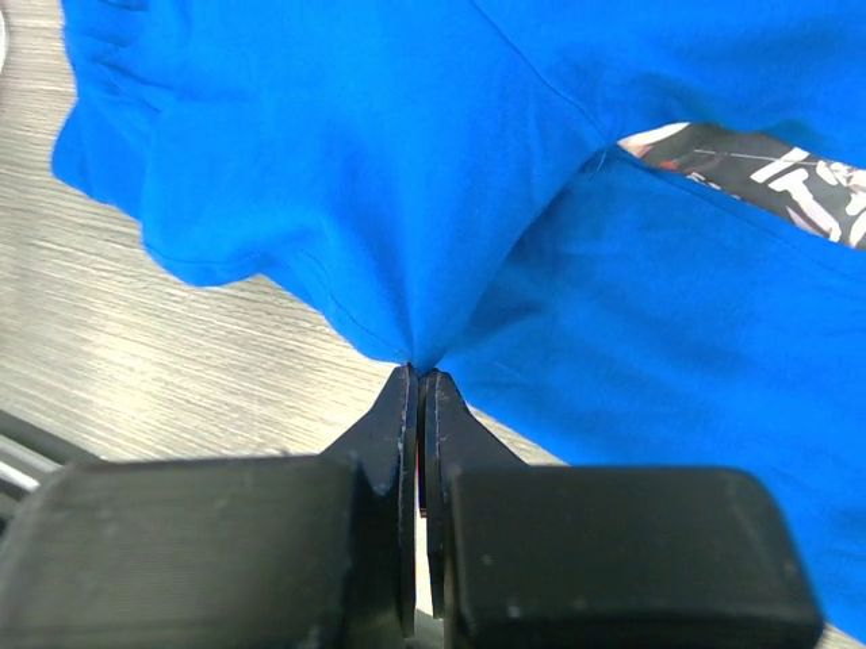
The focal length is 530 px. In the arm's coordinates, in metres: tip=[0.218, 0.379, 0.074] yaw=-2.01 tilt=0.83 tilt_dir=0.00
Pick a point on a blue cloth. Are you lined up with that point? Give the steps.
Blue cloth: at (413, 162)
Going straight down, the gripper lands at: (485, 355)
Gap right in the picture ≈ -0.010 m
Gap up in the picture ≈ 0.064 m
Picture right, in the arm's axes = (cos(yaw), sin(yaw)) = (cos(-2.01), sin(-2.01)) = (-0.425, -0.905)
Picture up, in the arm's axes = (-sin(yaw), cos(yaw)) = (0.905, -0.425)
Move = gap right × picture right + gap up × picture up = -0.010 × (-0.425, -0.905) + 0.064 × (0.905, -0.425) = (0.062, -0.018) m
Target = tip + move = (0.218, 0.379) + (0.062, -0.018) = (0.280, 0.361) m
Length of the move = √(0.062² + (-0.018)²) = 0.065 m
Lined up (within 0.02 m)? 0.065 ≥ 0.02, so no
